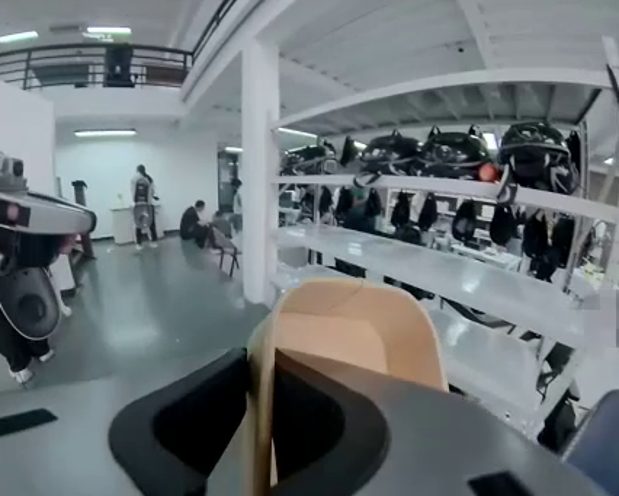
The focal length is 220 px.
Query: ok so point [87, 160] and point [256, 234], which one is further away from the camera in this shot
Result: point [87, 160]
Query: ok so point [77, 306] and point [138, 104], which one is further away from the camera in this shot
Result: point [138, 104]
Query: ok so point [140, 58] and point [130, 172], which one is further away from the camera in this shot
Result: point [130, 172]
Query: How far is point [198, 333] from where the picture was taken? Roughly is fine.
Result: 5 feet
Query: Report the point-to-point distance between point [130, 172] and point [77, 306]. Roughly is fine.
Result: 11 feet
